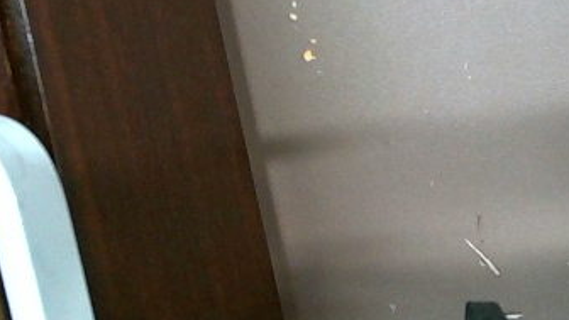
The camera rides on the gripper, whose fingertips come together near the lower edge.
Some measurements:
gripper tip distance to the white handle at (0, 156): 8.0 centimeters
